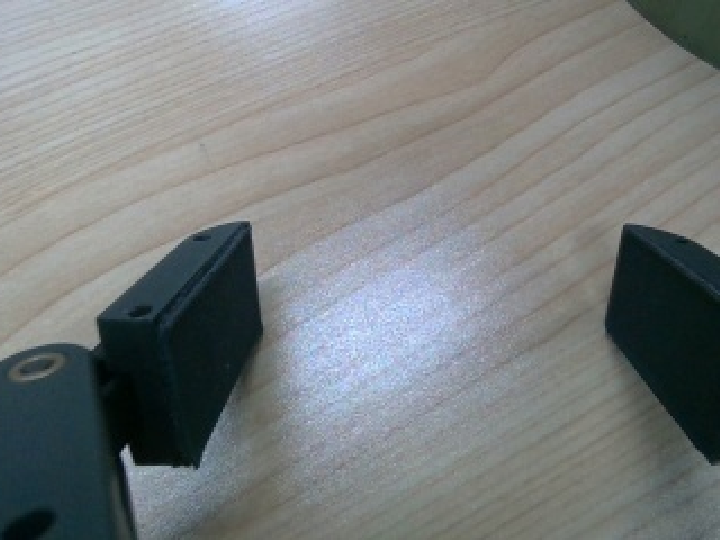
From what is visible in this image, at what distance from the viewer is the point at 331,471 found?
93 millimetres

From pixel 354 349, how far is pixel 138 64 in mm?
102

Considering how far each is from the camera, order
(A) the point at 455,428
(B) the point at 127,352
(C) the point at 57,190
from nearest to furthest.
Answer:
(B) the point at 127,352 → (A) the point at 455,428 → (C) the point at 57,190

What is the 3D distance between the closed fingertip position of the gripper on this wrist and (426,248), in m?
0.004

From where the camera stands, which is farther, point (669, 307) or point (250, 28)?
point (250, 28)

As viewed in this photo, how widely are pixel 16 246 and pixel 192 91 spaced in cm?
5.7

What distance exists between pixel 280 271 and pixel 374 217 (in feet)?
0.082

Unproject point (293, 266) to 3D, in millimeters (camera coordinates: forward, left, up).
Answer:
(111, 15, 1)

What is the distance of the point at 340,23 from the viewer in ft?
0.471

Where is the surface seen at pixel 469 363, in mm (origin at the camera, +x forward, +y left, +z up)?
(99, -23, -19)

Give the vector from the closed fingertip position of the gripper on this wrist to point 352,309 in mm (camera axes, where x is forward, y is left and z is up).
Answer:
(0, 17, -13)

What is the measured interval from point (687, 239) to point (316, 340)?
7.4 centimetres

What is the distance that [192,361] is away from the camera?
0.245ft

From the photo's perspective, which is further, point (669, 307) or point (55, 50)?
point (55, 50)

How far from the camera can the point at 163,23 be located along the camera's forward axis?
0.147 m

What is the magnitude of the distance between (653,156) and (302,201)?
0.293 ft

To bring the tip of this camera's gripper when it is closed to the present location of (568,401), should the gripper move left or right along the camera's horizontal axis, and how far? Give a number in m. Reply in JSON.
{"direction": "right", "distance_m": 0.027}

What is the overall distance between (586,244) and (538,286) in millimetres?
16

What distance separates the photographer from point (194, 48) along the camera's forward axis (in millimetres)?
142

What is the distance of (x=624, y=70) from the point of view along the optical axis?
0.429ft

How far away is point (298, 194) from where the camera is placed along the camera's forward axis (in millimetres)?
119

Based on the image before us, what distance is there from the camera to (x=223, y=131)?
12.9 cm

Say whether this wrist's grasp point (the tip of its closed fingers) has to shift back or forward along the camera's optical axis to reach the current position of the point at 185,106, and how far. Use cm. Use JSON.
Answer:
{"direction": "forward", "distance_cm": 2.6}

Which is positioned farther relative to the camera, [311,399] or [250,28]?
[250,28]

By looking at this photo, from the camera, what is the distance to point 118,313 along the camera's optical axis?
6.9cm

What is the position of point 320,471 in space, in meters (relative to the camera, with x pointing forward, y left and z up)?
(0.093, 0.007, -0.038)

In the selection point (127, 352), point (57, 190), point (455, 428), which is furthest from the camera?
point (57, 190)
